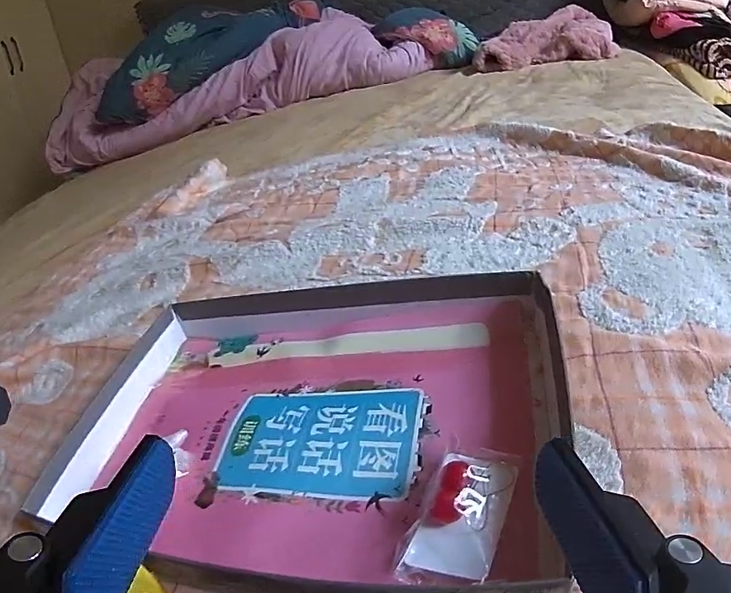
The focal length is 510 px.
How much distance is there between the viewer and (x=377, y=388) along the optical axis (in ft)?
1.064

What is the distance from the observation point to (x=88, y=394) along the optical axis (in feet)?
1.290

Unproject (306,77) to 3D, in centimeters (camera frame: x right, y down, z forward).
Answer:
(-17.1, -65.4, 140.7)

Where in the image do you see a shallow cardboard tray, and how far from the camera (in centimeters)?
(553, 363), 27.2 centimeters

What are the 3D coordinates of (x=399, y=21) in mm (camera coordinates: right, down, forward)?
(108, -851, 1402)

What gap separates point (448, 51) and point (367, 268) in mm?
1176

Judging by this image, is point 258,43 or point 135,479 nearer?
point 135,479

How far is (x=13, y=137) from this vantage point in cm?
209.1

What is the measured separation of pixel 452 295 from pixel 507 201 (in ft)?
0.747

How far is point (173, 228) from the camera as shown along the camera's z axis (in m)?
0.690

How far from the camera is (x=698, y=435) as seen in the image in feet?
0.739

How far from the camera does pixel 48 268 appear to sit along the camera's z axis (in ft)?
2.440

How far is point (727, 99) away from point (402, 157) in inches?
43.96

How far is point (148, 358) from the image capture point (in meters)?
0.379

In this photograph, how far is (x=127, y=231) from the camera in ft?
2.330

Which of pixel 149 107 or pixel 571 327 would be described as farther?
pixel 149 107

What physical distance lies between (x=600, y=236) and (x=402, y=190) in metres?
0.267

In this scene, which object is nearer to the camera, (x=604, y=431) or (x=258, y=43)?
(x=604, y=431)
